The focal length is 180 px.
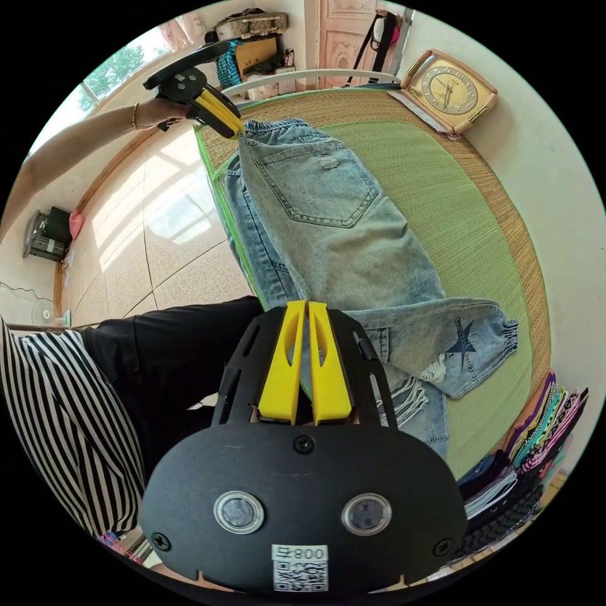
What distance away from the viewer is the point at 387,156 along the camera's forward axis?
9.05 inches

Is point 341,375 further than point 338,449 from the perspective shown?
Yes

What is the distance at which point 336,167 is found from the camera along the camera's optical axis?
8.24 inches

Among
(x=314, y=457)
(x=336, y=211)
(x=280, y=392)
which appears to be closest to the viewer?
(x=314, y=457)

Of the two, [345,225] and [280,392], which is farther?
[345,225]

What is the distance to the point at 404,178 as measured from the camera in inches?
9.08

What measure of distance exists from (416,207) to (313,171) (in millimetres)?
176

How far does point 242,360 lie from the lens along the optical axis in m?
0.074

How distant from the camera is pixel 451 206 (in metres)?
0.236

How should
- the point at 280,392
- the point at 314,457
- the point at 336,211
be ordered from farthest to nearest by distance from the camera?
the point at 336,211
the point at 280,392
the point at 314,457

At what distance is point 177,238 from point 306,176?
0.961m

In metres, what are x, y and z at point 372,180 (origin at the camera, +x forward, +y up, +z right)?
(0.212, 0.187, 0.099)

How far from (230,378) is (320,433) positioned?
0.043 meters

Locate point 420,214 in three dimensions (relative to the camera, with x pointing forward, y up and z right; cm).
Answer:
(22.9, 15.0, 18.6)

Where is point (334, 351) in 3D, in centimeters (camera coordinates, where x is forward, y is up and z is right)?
(8.0, -2.1, 1.3)

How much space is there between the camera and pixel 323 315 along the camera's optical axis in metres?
0.102

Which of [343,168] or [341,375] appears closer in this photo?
[341,375]

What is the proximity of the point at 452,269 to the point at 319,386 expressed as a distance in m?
0.309

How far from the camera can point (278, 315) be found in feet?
0.328

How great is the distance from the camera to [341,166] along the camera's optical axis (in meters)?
0.210

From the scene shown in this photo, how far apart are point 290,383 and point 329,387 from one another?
1.6 cm

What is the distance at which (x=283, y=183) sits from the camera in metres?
0.204

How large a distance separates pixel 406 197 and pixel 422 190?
52 mm
